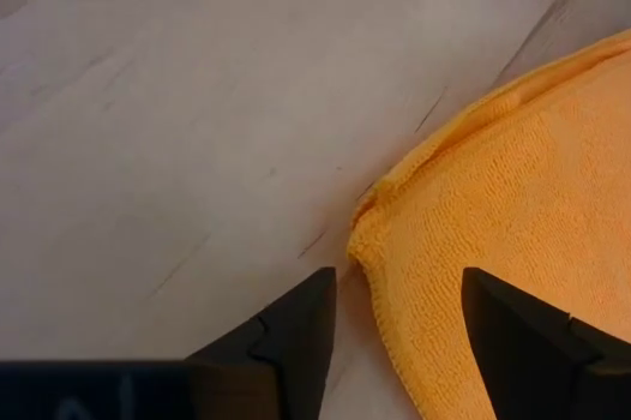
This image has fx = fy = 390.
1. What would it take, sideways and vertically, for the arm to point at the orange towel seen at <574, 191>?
Right 8.8 centimetres and up 0.5 centimetres
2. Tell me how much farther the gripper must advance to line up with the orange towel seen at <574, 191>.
Approx. 8.2 centimetres
